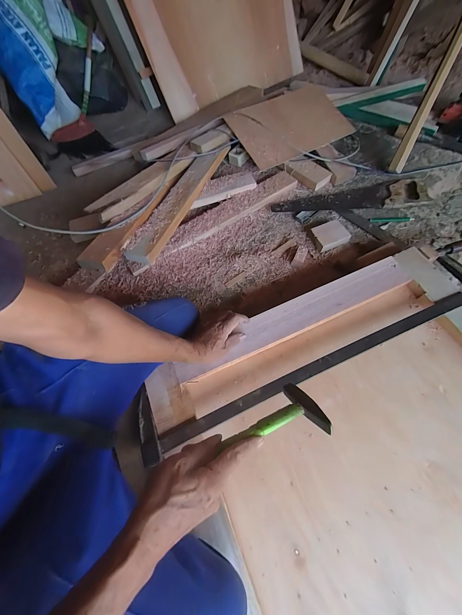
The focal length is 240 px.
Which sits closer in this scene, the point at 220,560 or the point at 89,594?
the point at 89,594

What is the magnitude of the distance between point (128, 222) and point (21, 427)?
0.536 metres

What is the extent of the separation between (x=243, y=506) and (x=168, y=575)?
0.177m

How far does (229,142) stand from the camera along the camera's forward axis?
88.9cm

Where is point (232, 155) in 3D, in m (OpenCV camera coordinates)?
(0.005, -0.594, 0.943)

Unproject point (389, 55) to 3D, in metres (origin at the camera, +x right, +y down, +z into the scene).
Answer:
(0.664, -1.056, 1.008)

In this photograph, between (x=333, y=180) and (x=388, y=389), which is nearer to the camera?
(x=388, y=389)

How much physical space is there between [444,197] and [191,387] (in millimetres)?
1020

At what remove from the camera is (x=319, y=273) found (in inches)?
27.71

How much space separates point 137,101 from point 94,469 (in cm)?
156.2

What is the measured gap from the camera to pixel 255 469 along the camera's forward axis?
45.6 centimetres

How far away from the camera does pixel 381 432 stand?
0.478 m

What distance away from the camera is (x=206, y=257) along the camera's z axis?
0.772 meters

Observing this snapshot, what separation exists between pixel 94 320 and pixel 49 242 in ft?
2.455

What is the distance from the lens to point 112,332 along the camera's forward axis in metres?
0.346

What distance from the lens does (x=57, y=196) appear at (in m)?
0.975

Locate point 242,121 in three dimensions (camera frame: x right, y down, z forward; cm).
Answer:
(4.2, -68.1, 88.4)

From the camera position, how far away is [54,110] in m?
1.108

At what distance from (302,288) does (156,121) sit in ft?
3.608

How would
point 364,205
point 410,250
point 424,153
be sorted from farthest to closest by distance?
point 424,153
point 364,205
point 410,250

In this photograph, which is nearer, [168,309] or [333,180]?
[168,309]

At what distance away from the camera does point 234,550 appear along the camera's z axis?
1.275 ft

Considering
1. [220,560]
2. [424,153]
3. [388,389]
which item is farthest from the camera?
[424,153]
